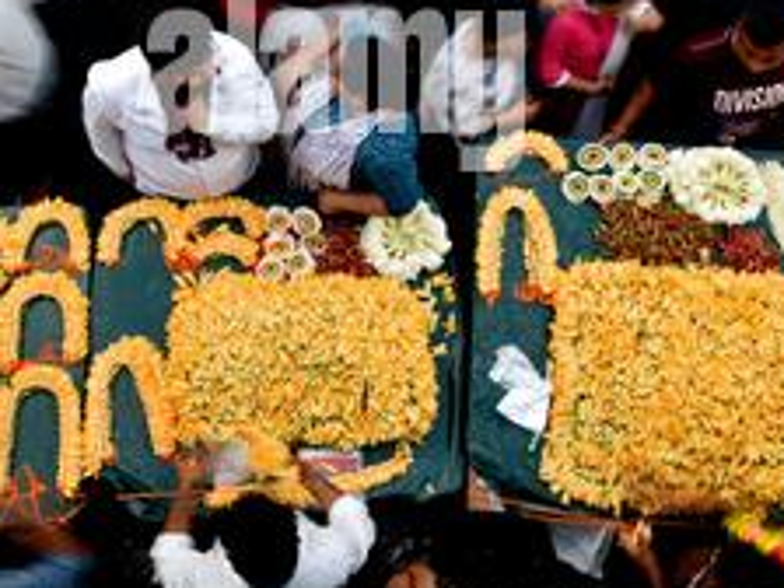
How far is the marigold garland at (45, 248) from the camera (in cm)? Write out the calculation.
Edge pixels: (10, 242), (92, 242)
Actual size ≈ 31.3 cm
Size in the image = 92 - 10 = 82 px
Focal length ≈ 1360 px
Depth = focal length * actual size / size in the image = 1360 * 31.3 / 82 = 519.1 cm
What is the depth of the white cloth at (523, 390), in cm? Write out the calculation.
Edge pixels: (511, 344), (535, 436)
Actual size ≈ 34.4 cm
Size in the image = sqrt((535 - 511)^2 + (436 - 344)^2) = 95 px
Depth = focal length * actual size / size in the image = 1360 * 34.4 / 95 = 492.5 cm
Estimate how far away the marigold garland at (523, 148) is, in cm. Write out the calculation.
Edge pixels: (483, 156), (568, 157)
Actual size ≈ 33.9 cm
Size in the image = sqrt((568 - 483)^2 + (157 - 156)^2) = 85 px
Depth = focal length * actual size / size in the image = 1360 * 33.9 / 85 = 542.4 cm
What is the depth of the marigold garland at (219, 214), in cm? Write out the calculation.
Edge pixels: (184, 211), (266, 219)
Actual size ≈ 31.5 cm
Size in the image = sqrt((266 - 184)^2 + (219 - 211)^2) = 82 px
Depth = focal length * actual size / size in the image = 1360 * 31.5 / 82 = 522.4 cm
